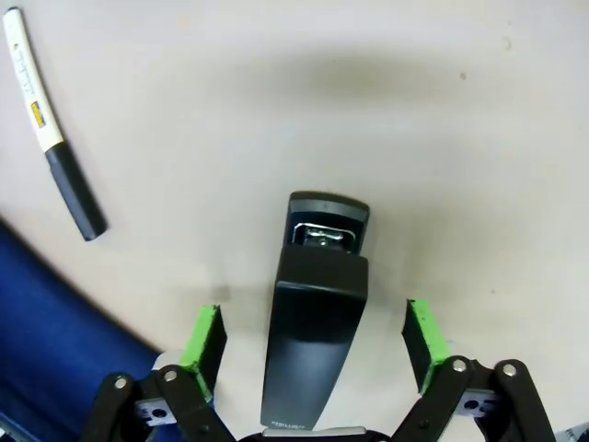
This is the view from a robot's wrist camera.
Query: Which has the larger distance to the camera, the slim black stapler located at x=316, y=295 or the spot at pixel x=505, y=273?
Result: My answer is the spot at pixel x=505, y=273.
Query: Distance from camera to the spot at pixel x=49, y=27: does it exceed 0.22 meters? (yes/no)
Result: No
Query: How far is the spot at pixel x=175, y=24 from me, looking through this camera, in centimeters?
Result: 11.3 centimeters.
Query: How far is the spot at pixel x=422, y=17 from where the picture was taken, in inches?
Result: 4.1 inches or so.
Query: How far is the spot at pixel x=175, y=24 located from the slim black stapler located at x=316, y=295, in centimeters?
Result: Roughly 11.8 centimeters in a straight line.
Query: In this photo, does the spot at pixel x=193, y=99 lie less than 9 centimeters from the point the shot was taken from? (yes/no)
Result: No
